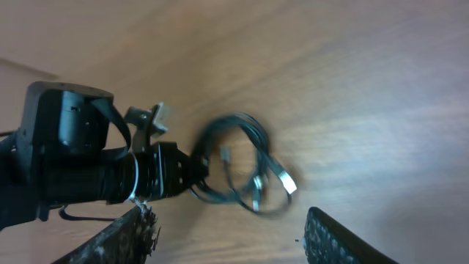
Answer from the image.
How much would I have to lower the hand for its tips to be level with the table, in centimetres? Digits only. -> 25.9
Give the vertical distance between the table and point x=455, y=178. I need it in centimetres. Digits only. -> 0.0
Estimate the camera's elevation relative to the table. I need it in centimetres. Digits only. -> 34.3
